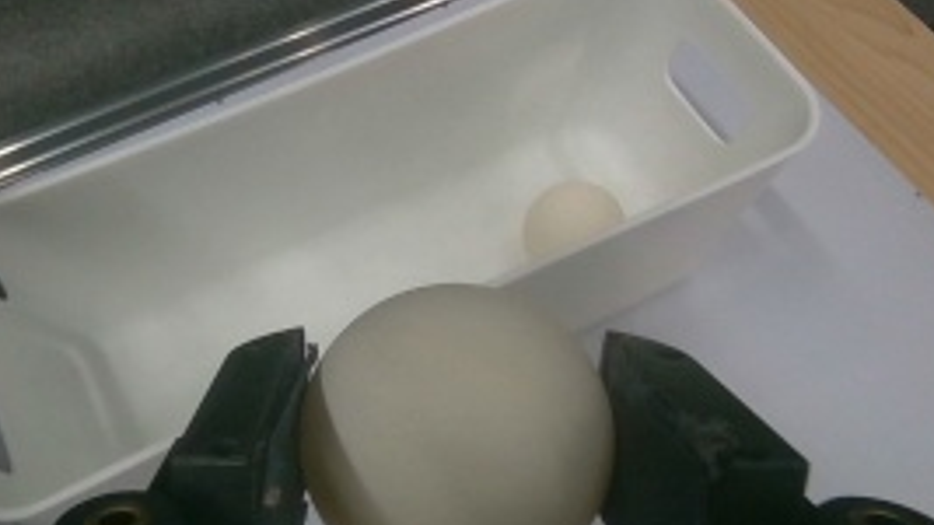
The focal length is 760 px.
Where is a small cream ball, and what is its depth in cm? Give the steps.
Position in the image: (575, 211)
Edge pixels: (525, 236), (610, 194)
Size in the image = √((610 - 525)² + (236 - 194)²) = 95 px
True size ≈ 3.5 cm
Distance = focal length × true size / size in the image = 760 × 3.5 / 95 = 28.0 cm
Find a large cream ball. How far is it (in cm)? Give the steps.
Position in the image: (456, 432)
Edge pixels: (302, 441), (610, 441)
Size in the image = 610 - 302 = 308 px
True size ≈ 3.7 cm
Distance = focal length × true size / size in the image = 760 × 3.7 / 308 = 9.1 cm
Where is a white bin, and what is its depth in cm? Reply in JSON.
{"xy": [334, 190], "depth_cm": 29.7}
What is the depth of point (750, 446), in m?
0.072
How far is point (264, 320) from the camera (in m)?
0.315
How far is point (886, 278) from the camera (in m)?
0.316
